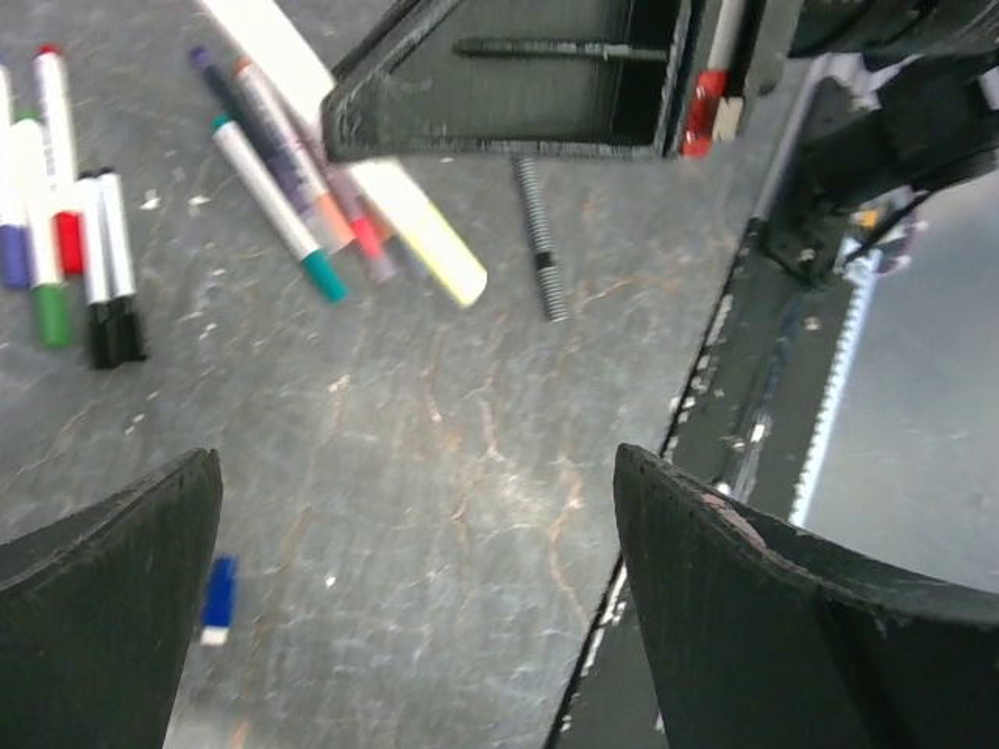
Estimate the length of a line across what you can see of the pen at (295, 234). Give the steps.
Physical size: about 12.3 cm
Edge pixels: (217, 119), (340, 300)
Size in the image = sqrt((340 - 217)^2 + (300 - 119)^2) = 219 px
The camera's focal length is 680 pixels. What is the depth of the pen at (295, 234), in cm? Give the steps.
Distance from the camera = focal length * physical size / size in the image = 680 * 12.3 / 219 = 38.2 cm
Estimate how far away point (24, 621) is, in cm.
7.5
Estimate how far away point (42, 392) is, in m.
0.331
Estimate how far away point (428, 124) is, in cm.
15.6
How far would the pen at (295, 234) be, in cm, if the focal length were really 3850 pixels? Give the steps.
Distance from the camera = focal length * physical size / size in the image = 3850 * 12.3 / 219 = 216.2 cm
